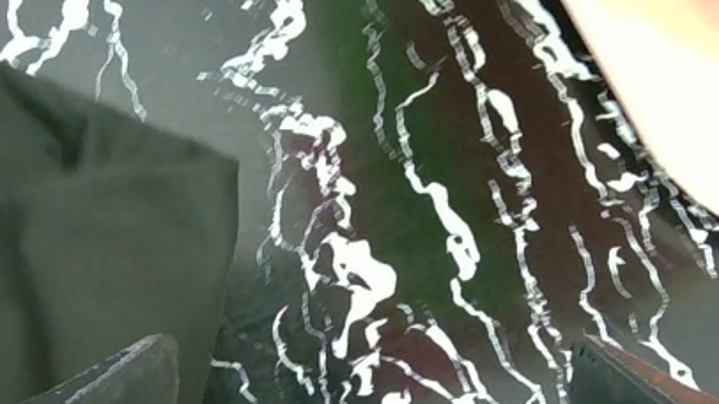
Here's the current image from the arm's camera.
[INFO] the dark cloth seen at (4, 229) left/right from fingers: Left by 15.4 cm
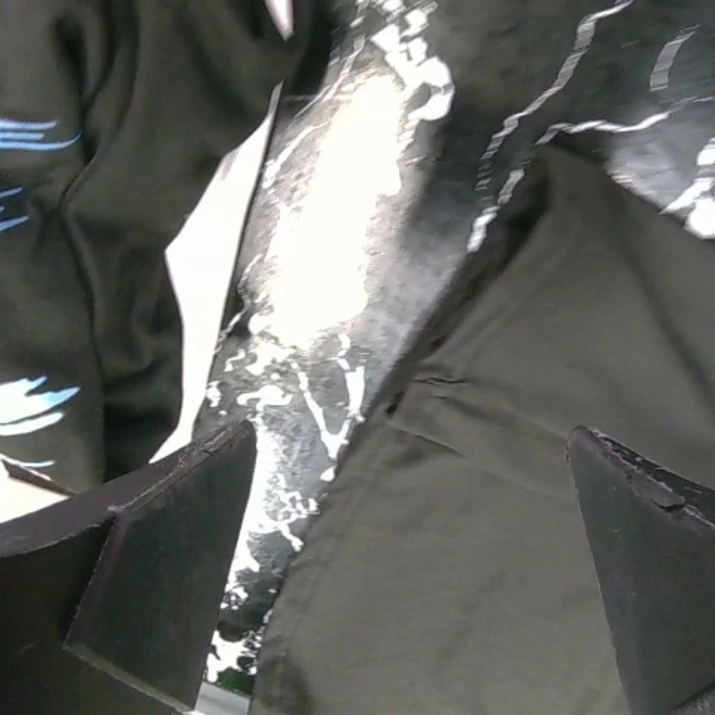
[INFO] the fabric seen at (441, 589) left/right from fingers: Right by 1.3 cm
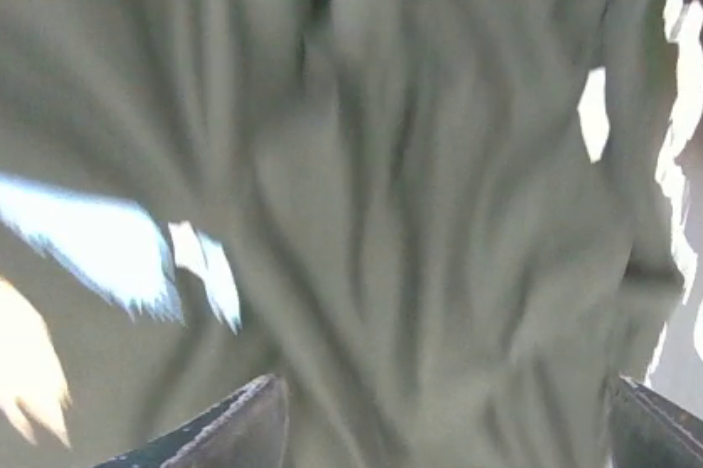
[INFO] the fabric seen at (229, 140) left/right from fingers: Left by 7.8 cm
